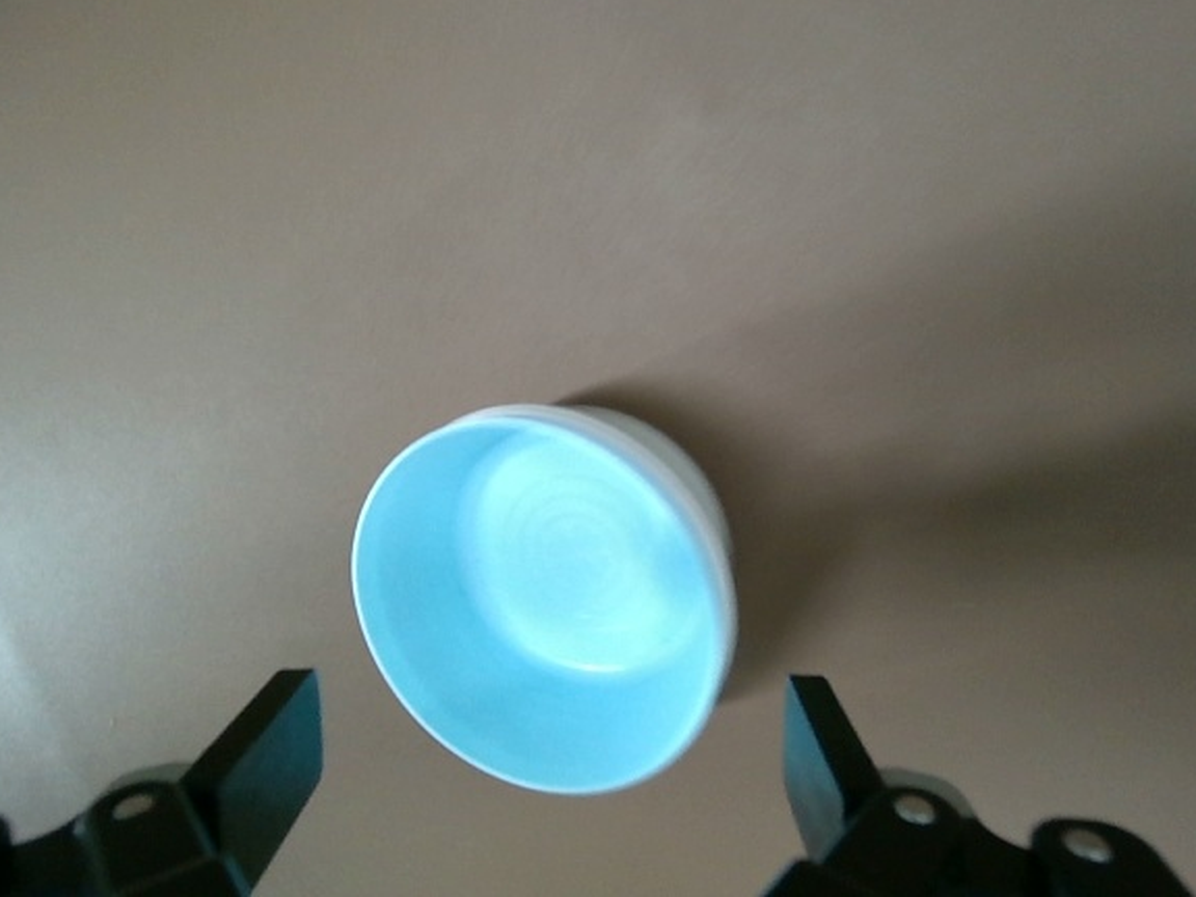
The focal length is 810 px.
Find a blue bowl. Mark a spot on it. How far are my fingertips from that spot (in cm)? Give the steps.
Where the fingertips would meet: pixel (560, 694), depth ≈ 16.4 cm
Blue bowl: pixel (547, 605), depth ≈ 28.3 cm
Forward = object depth − fingertip depth = 28.3 − 16.4 = 11.9 cm
Right of the fingertips ≈ -1.3 cm
Down from the fingertips ≈ 1.2 cm
Total distance = √(forward² + right² + down²) = √(11.9² + (-1.3)² + 1.2²) = 12.0 cm
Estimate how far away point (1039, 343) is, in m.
0.23
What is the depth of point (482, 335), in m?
0.29
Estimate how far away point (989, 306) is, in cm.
22.9
